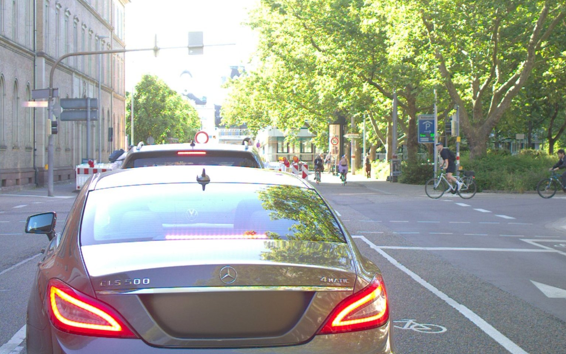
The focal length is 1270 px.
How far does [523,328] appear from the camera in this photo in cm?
1138

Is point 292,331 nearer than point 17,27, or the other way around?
point 292,331

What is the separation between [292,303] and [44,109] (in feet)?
168

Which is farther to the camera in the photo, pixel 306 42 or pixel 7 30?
pixel 306 42

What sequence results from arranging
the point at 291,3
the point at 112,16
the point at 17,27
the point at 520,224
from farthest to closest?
the point at 112,16, the point at 291,3, the point at 17,27, the point at 520,224

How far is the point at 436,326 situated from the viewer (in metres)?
11.3

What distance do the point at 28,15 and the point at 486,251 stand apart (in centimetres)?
3551

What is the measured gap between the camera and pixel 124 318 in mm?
5627

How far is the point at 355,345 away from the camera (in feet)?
19.0

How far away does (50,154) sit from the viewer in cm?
5651

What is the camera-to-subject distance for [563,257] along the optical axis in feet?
65.5

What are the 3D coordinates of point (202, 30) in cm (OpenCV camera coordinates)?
(-306, -548, 4791)

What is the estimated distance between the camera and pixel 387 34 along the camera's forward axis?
213 ft

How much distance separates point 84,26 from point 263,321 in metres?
62.2

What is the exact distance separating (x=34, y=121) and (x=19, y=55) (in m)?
4.38

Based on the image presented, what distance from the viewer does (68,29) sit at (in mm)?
60792

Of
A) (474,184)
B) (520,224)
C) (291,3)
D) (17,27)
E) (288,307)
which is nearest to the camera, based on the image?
(288,307)

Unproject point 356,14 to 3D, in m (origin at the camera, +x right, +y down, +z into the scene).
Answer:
(3.82, -8.43, 66.22)

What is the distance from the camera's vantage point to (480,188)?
43594mm

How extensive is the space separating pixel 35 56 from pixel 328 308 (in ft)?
162

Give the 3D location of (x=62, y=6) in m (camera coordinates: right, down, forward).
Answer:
(-10.34, -7.94, 59.26)

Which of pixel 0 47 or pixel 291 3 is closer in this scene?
pixel 0 47

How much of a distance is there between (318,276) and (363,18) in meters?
59.9
